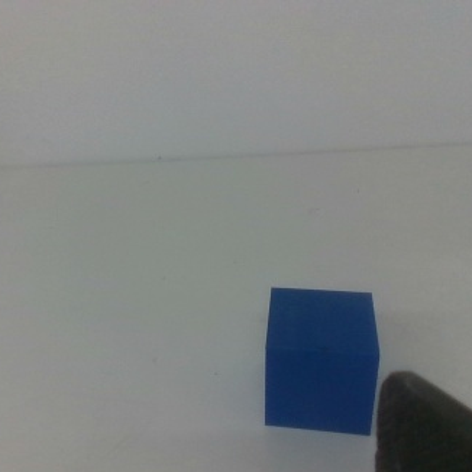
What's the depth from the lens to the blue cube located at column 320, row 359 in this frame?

approximately 30.2 cm

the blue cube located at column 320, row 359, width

approximately 5.0 cm

